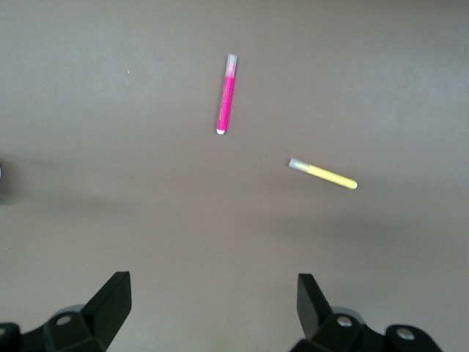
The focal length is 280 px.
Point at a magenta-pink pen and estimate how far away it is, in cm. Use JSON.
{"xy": [229, 82], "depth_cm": 49.0}
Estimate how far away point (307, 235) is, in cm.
55.8
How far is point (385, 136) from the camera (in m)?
0.52
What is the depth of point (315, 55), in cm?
48.6
